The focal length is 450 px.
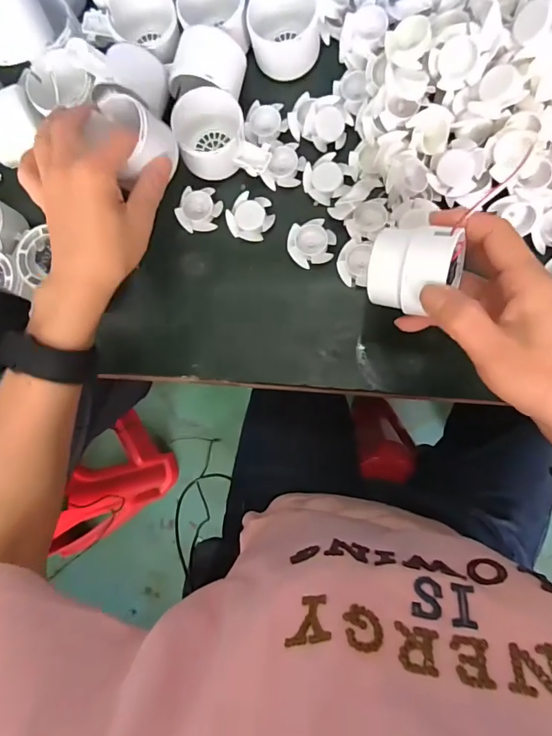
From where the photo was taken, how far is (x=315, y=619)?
0.232 metres

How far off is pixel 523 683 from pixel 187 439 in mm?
949

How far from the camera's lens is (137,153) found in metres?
0.321

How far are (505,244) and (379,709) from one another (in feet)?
0.786

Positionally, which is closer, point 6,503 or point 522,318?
point 522,318

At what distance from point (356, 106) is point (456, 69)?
82mm

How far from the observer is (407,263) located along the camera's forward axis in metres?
0.260

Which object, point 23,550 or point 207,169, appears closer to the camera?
point 23,550

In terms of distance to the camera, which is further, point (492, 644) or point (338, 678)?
point (492, 644)

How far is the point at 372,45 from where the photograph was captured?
0.366 metres

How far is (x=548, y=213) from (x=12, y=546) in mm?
470

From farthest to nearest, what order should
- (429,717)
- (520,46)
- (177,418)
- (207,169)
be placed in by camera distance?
(177,418), (207,169), (520,46), (429,717)

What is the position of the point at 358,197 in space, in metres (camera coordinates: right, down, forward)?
(0.067, -0.139, 0.363)

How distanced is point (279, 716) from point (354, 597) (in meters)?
0.069

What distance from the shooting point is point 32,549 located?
311mm

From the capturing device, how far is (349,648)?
8.61 inches

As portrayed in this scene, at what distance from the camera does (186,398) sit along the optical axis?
113.5 centimetres

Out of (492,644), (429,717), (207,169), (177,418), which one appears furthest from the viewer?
(177,418)

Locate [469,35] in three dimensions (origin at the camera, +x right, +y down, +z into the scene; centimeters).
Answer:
(14.0, -24.0, 32.2)

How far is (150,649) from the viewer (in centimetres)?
24.9

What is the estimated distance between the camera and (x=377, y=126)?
1.201 ft

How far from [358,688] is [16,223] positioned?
440 millimetres

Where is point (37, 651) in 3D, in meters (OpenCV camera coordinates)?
(-0.122, 0.144, 0.227)
